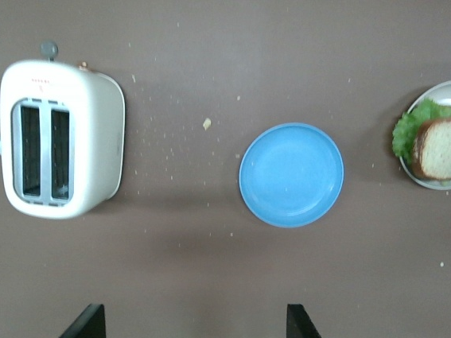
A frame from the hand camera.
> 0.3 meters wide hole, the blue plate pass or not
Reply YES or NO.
YES
